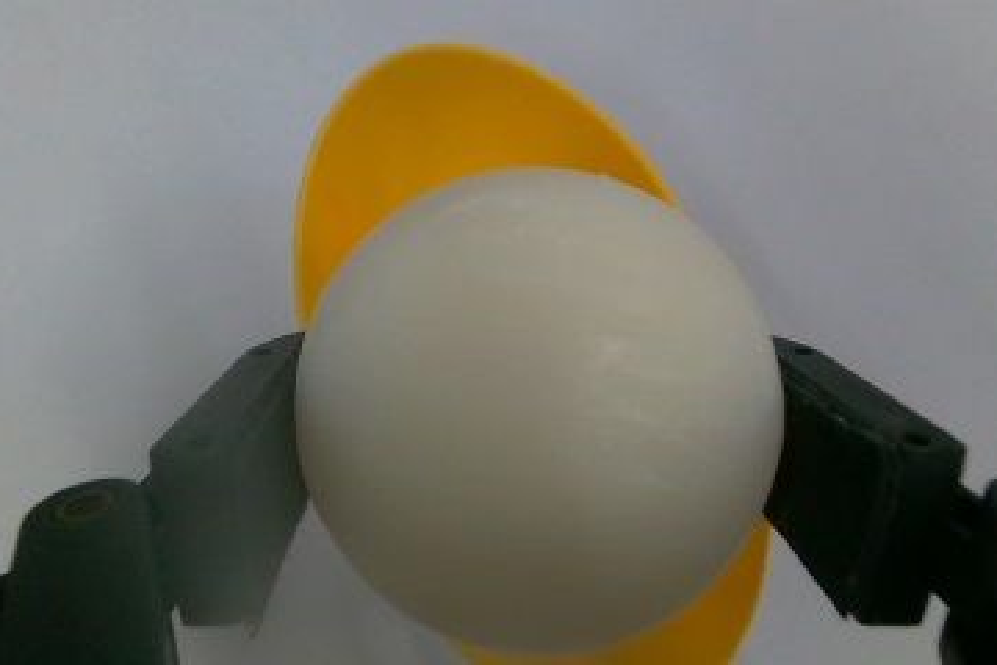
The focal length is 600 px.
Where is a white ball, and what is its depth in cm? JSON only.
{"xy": [541, 411], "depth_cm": 6.8}
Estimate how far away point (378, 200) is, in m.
0.12
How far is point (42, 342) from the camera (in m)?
0.17
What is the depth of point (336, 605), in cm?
15.9
